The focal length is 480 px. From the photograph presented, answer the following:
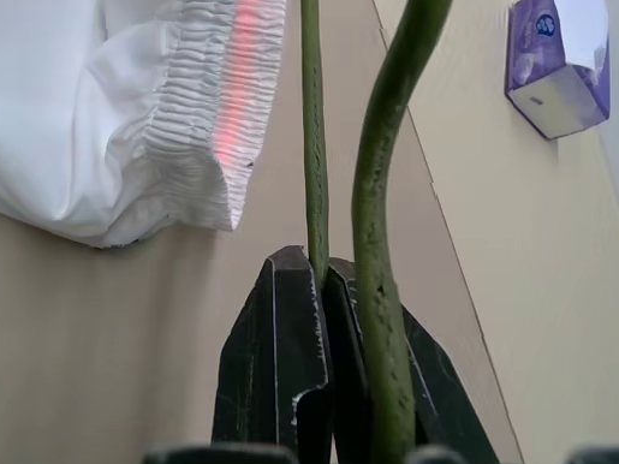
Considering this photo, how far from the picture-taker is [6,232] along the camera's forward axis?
172mm

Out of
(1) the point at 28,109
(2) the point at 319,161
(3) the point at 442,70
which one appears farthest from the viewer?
(3) the point at 442,70

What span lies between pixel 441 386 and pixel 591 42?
0.54 m

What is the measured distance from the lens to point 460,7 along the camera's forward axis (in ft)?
1.54

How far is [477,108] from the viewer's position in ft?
1.51

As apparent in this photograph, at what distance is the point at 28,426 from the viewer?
170mm

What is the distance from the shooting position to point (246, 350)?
0.07 meters

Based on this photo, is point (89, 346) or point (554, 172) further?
point (554, 172)

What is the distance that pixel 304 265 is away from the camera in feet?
0.26

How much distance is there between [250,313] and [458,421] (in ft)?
0.10

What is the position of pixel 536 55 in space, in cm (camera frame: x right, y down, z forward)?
(22.0, -17.1, 47.5)

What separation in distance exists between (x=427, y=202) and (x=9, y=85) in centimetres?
29.0

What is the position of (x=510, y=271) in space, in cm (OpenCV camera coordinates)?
(18.4, 3.6, 44.8)

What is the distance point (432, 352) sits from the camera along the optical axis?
0.219ft

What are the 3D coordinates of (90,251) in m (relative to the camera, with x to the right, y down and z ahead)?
(-0.092, 0.008, 0.193)

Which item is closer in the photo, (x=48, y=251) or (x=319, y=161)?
(x=319, y=161)

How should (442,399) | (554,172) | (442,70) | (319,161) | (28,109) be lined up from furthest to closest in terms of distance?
1. (554,172)
2. (442,70)
3. (28,109)
4. (319,161)
5. (442,399)

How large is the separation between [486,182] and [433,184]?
8.8cm

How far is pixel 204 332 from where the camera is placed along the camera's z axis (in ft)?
0.74

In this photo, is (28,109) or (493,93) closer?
(28,109)

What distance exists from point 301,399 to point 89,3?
0.20 metres

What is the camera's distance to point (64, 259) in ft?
0.61

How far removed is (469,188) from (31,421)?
1.202 feet
